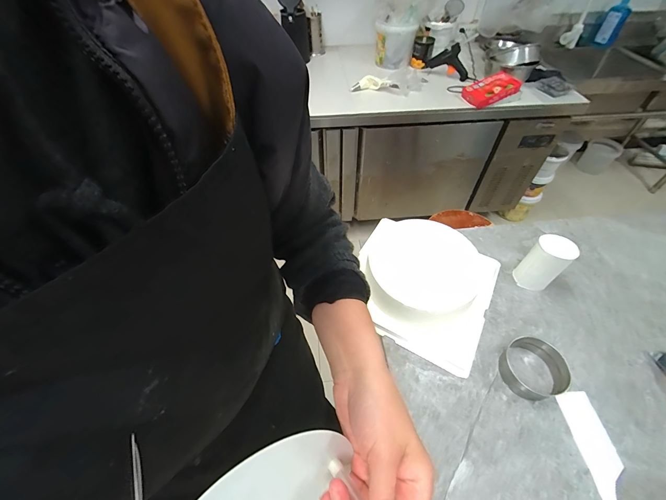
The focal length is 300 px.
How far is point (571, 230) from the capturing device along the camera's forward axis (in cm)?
83.9

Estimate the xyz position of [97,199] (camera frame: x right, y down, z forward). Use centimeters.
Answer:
(-10.5, -2.3, 13.4)

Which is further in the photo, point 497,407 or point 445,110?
point 445,110

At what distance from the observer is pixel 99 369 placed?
0.459 ft

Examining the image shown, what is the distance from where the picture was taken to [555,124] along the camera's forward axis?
4.685ft

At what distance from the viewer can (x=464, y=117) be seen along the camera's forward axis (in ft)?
4.239

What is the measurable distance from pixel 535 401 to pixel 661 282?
1.745 ft

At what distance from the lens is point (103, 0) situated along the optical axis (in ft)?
0.389

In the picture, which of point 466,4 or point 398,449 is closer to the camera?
point 398,449

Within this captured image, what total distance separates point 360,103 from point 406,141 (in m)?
0.290

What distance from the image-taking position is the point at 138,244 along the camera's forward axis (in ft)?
0.408

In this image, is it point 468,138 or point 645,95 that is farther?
point 645,95

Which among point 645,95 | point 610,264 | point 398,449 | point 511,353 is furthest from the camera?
point 645,95

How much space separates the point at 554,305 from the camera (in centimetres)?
70.2

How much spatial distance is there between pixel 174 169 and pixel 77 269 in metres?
0.053

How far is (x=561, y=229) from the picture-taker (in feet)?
2.787

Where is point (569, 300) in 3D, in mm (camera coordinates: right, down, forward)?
(564, 122, 713)

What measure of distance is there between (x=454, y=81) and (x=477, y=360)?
1.290 metres

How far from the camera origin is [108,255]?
4.61 inches

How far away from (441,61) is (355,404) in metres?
1.682

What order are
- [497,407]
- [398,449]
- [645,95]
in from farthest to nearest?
[645,95], [497,407], [398,449]

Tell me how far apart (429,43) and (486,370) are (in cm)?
149.1

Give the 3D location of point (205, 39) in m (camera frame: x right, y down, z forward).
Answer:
(-0.063, -0.105, 0.149)
